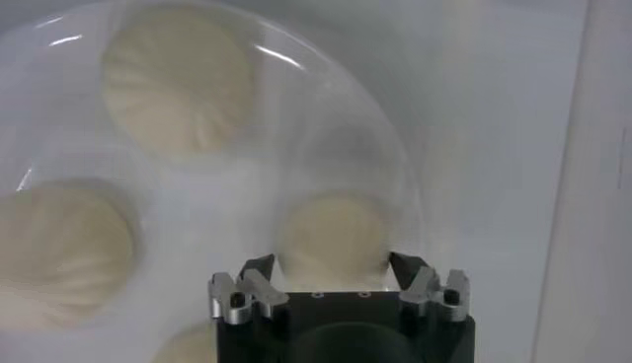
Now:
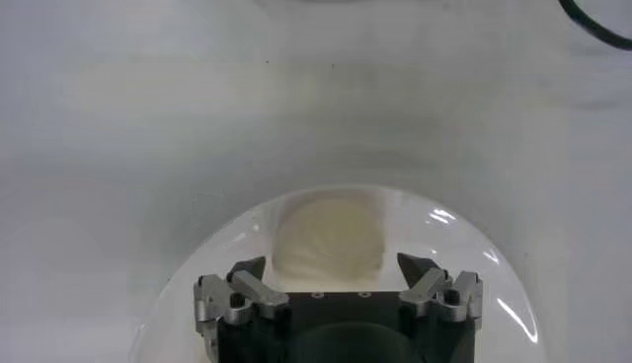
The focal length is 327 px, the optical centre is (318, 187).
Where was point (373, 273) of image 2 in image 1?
[244, 133]
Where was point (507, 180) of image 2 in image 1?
[412, 56]
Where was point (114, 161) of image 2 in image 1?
out of view
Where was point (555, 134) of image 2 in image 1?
[470, 16]
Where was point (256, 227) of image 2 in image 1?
[87, 41]
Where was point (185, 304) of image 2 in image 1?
out of view
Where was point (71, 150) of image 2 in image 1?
out of view
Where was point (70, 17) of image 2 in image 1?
out of view
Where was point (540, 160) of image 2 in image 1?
[451, 41]
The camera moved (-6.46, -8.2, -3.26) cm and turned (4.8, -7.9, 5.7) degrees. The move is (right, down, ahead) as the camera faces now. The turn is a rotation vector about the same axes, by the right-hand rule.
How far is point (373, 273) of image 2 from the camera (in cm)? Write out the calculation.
Match in image 1: (244, 133)
Lens distortion: small
With the camera's turn undone = (244, 133) rotated by (-4.8, 7.9, -5.7) degrees = (287, 167)
Parallax in y = 167 - 273 = -106 px
Pixels from centre = 167 - 187 = -20 px
Depth = (focal length * move down - pixels from centre * move ahead) / parallax = (327 * (-8.2) - (-20) * (-3.26)) / (-106) = (-2681.4 - 65.2) / (-106) = -2746.6 / (-106) = 25.9 cm
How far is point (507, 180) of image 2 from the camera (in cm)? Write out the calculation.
Match in image 1: (412, 56)
Lens distortion: small
With the camera's turn undone = (412, 56) rotated by (-4.8, 7.9, -5.7) degrees = (447, 71)
Parallax in y = 71 - 180 = -109 px
Pixels from centre = 71 - 187 = -116 px
Depth = (focal length * move down - pixels from centre * move ahead) / parallax = (327 * (-8.2) - (-116) * (-3.26)) / (-109) = (-2681.4 - 378.16) / (-109) = -3059.56 / (-109) = 28.1 cm
